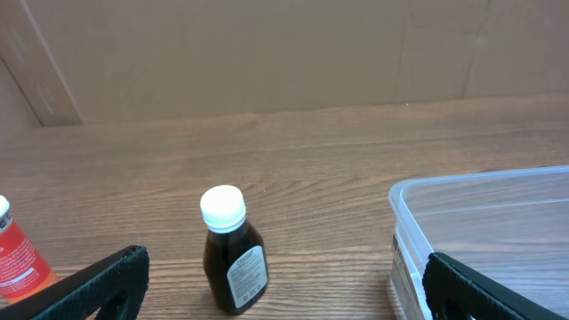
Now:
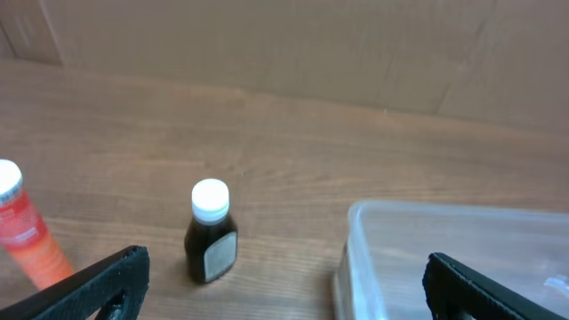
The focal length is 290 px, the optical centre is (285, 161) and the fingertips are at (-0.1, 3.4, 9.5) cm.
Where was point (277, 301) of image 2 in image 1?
out of view
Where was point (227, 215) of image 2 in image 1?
[245, 224]
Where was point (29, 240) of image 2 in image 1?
[28, 284]
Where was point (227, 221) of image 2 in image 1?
[247, 231]
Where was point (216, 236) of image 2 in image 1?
[238, 249]
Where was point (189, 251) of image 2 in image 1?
[210, 272]
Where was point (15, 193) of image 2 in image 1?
[3, 227]
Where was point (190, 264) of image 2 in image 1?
[215, 290]
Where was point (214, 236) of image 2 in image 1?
[235, 249]
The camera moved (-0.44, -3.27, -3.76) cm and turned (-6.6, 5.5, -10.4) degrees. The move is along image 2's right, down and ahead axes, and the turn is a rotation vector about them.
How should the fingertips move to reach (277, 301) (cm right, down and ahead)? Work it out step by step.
Same point in image 1: out of view, so can't triangulate
Estimated depth ≈ 28.2 cm
Right of the camera ≈ -0.8 cm
Down from the camera ≈ 13.8 cm
Offset = (right, down, depth) − fingertips = (-0.8, 13.8, 28.2) − (-0.1, 3.4, 9.5) = (-0.7, 10.4, 18.7) cm
Would the fingertips close on that exact spot? no
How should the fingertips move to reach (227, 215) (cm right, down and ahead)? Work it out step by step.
Same point in image 1: (245, 224)
Lens distortion: small
Without the rotation = (245, 224) rotated by (6.6, -5.5, 10.4) degrees = (209, 180)
Parallax in y = 180 − 215 = -35 px
Pixels from centre = 180 − 161 = 19 px
Depth = (focal length × move down − pixels from centre × move ahead) ÷ parallax = (290 × (-3.27) − 19 × (-3.76)) ÷ (-35) = (-948.3 − (-71.44)) ÷ (-35) = -876.86 ÷ (-35) = 25.1 cm
Right of the camera = (x − centre x) × depth ÷ focal length = (227 − 285) × 25.1 ÷ 290 = -5.0 cm
Down from the camera = (y − centre y) × depth ÷ focal length = (215 − 161) × 25.1 ÷ 290 = 4.7 cm
Offset = (right, down, depth) − fingertips = (-5.0, 4.7, 25.1) − (-0.1, 3.4, 9.5) = (-4.9, 1.3, 15.6) cm
Would the fingertips close on that exact spot? no
